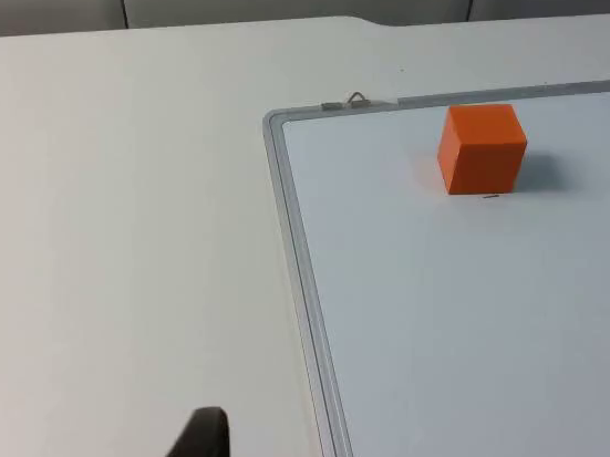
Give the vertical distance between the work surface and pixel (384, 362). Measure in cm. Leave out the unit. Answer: 0.0
